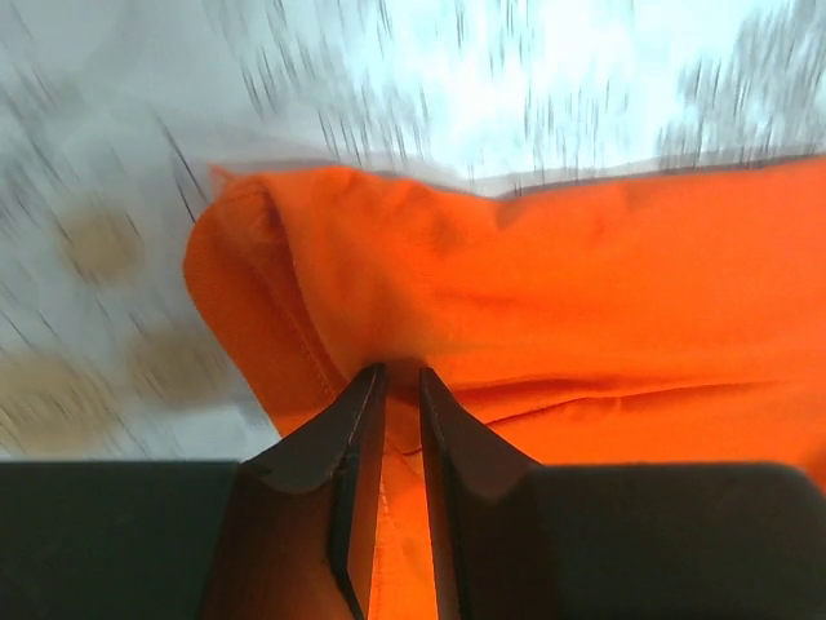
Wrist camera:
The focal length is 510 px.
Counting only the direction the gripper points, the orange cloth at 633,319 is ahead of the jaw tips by 0.014 m.
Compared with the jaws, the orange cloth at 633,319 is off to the right.
